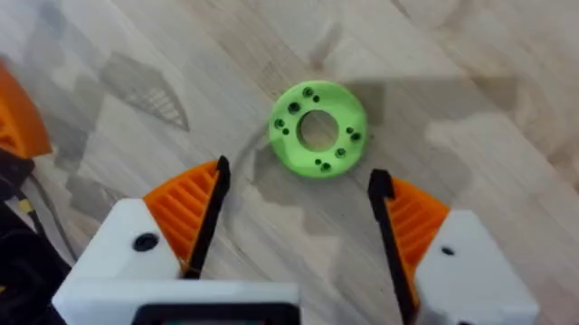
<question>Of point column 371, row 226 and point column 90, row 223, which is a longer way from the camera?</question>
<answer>point column 90, row 223</answer>
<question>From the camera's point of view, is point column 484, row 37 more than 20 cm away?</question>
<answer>yep</answer>
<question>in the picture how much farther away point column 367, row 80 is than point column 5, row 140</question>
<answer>about 12 cm</answer>
